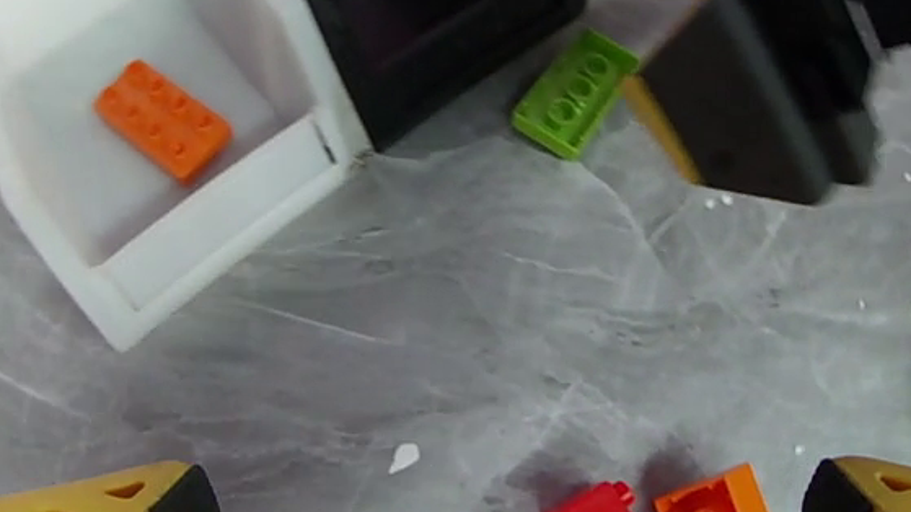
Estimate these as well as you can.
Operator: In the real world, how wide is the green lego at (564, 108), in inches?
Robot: Roughly 1.3 in.
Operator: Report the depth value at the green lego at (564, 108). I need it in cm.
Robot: It's 29.6 cm away.
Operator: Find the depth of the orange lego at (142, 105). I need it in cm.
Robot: 25.9 cm or so.
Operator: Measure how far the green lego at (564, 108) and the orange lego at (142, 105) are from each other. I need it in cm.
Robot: Straight line: 18.6 cm.
